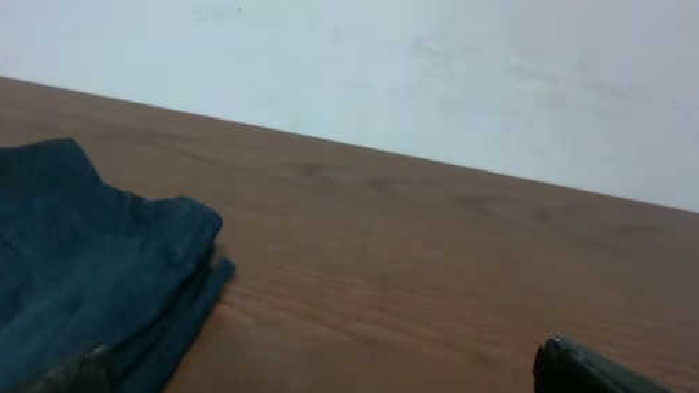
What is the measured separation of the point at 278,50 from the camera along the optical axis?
22.03 inches

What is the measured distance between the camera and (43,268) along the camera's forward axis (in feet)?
0.936

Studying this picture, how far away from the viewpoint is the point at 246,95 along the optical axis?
0.589 meters

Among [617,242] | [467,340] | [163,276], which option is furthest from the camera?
[617,242]

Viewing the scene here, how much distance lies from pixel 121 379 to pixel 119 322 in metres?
0.031

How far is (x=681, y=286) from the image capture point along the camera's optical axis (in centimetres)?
48.1

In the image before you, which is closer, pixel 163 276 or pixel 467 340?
pixel 163 276

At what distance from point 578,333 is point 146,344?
33.7 centimetres

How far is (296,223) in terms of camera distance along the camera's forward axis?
0.433 m

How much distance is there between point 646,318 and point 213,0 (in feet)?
1.870

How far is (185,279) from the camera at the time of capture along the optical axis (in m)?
0.296

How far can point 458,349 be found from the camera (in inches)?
13.20

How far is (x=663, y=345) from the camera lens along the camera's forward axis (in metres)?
0.390

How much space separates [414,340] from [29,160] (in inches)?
13.40

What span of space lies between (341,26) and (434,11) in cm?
11.0

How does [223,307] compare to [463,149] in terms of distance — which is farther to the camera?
[463,149]

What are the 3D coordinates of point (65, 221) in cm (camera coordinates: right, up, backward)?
(-21.7, -1.9, -32.8)

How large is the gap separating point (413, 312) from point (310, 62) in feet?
1.145

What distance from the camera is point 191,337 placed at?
0.286m

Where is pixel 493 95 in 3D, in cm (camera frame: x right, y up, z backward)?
(18.3, 12.9, -58.3)

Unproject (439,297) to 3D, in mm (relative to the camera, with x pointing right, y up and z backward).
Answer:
(76, -86, -382)

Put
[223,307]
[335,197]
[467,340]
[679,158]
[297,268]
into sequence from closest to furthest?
[223,307] < [467,340] < [297,268] < [335,197] < [679,158]
